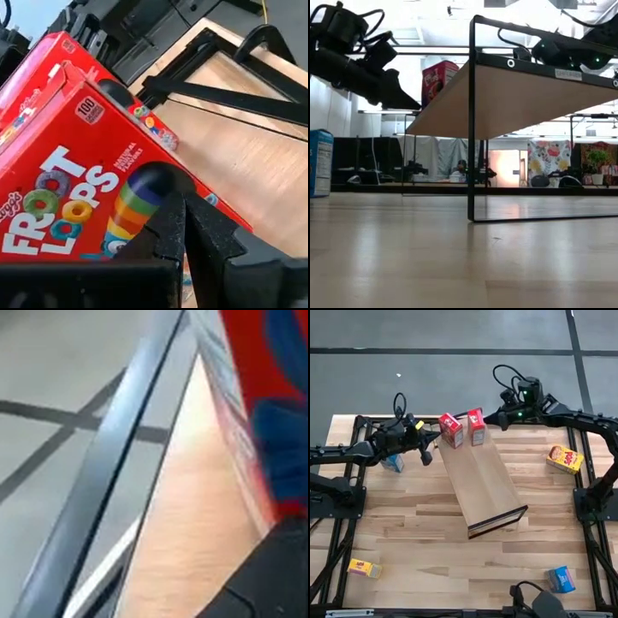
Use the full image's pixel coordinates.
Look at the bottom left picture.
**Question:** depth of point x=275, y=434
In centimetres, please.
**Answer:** approximately 9.9 cm

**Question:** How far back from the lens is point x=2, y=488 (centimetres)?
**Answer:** approximately 197.4 cm

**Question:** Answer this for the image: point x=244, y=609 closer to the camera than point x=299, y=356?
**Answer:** yes

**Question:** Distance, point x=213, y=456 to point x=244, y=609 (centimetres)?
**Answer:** approximately 12.7 cm

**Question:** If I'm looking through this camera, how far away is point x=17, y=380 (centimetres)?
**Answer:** approximately 247.9 cm

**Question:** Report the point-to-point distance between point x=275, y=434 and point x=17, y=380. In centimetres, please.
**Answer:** approximately 246.4 cm

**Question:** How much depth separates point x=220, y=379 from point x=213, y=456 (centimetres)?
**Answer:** approximately 8.7 cm

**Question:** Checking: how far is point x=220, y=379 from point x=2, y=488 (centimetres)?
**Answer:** approximately 192.7 cm

